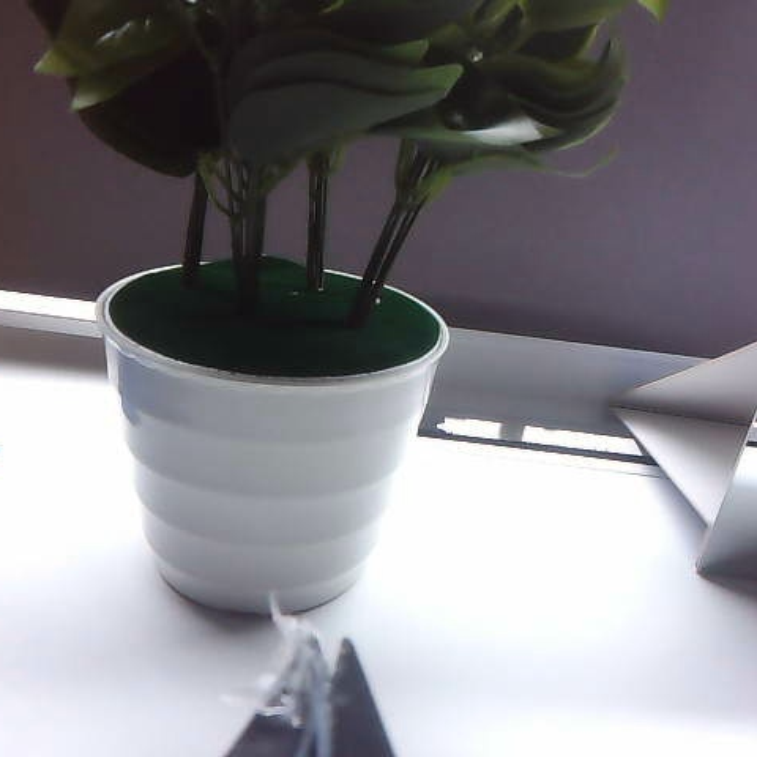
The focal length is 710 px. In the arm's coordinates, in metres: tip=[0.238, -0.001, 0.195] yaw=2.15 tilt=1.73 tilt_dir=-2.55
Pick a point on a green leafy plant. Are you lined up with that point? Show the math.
Green leafy plant: at (226, 93)
Going straight down, the gripper lands: below the picture
Error right in the picture: about -0.057 m
Error up in the picture: about 0.184 m
Picture right, in the arm's axes = (cos(yaw), sin(yaw)) = (cos(2.15), sin(2.15)) = (-0.547, 0.837)
Picture up, in the arm's axes = (-sin(yaw), cos(yaw)) = (-0.837, -0.547)
Move = error right * picture right + error up * picture up = -0.057 * (-0.547, 0.837) + 0.184 * (-0.837, -0.547) = (-0.123, -0.148) m
New position = tip + move = (0.238, -0.001) + (-0.123, -0.148) = (0.115, -0.149) m
Length of the move = sqrt((-0.123)^2 + (-0.148)^2) = 0.192 m
Lined up (within 0.02 m)? 0.192 >= 0.02, so no
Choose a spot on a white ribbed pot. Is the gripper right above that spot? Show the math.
White ribbed pot: at (264, 472)
Going straight down, the gripper lands: below the picture
Error right in the picture: about -0.040 m
Error up in the picture: about 0.186 m
Picture right, in the arm's axes = (cos(yaw), sin(yaw)) = (cos(2.15), sin(2.15)) = (-0.547, 0.837)
Picture up, in the arm's axes = (-sin(yaw), cos(yaw)) = (-0.837, -0.547)
Move = error right * picture right + error up * picture up = -0.040 * (-0.547, 0.837) + 0.186 * (-0.837, -0.547) = (-0.134, -0.135) m
New position = tip + move = (0.238, -0.001) + (-0.134, -0.135) = (0.104, -0.136) m
Length of the move = sqrt((-0.134)^2 + (-0.135)^2) = 0.190 m
Lined up (within 0.02 m)? 0.190 >= 0.02, so no
